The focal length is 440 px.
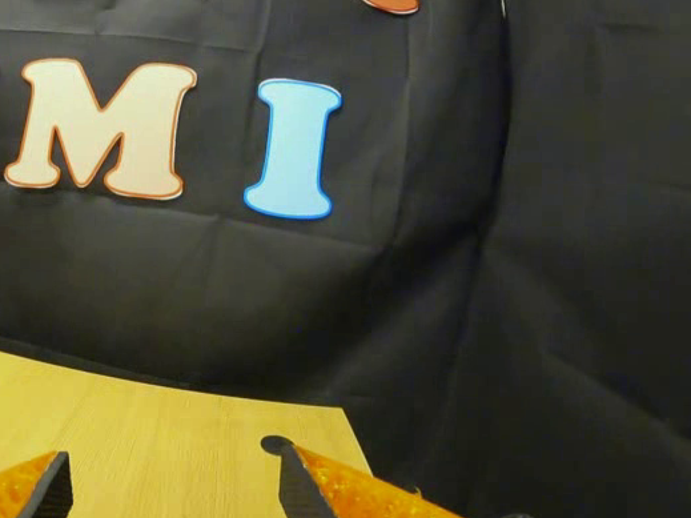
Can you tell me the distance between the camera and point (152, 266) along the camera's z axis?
2.434ft

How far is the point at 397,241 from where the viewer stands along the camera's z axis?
87.9 centimetres

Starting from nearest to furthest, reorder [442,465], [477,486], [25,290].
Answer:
1. [25,290]
2. [477,486]
3. [442,465]

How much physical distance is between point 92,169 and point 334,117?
476mm

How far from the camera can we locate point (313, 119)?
813 mm

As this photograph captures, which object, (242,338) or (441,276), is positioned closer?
(242,338)

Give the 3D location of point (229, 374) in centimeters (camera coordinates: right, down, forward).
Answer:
(-22.3, 26.2, 82.5)

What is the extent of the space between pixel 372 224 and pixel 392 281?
141mm

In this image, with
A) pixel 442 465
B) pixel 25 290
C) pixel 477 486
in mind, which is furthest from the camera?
pixel 442 465

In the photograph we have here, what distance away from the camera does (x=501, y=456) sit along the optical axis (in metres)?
0.81

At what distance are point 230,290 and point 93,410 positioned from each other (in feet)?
1.18

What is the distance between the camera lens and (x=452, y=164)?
915 mm

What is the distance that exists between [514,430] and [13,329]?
1.06 meters

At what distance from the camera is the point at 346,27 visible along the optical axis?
83.3cm

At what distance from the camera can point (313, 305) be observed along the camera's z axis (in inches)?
33.17

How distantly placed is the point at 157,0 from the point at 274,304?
0.75 m

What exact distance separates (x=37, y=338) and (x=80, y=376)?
21.1 centimetres

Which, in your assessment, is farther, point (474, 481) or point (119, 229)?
point (474, 481)

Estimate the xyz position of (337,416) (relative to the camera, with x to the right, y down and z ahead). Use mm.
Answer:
(1, 301, 721)

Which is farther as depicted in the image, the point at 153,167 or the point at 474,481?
the point at 474,481

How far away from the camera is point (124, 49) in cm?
69.4

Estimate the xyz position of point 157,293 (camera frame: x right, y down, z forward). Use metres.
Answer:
(-0.343, 0.070, 0.750)

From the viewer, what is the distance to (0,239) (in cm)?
64.1
